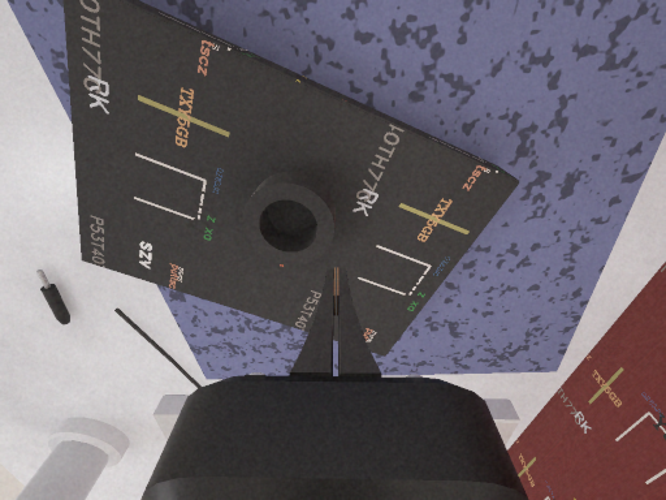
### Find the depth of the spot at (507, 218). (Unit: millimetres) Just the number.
205

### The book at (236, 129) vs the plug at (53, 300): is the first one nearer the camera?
Yes.

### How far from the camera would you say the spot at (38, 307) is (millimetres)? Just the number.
276

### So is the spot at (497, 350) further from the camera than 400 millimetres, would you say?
No.

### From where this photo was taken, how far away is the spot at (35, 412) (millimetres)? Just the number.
376

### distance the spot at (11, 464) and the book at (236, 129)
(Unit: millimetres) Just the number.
673

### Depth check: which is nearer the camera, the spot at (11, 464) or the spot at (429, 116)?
spot at (429, 116)

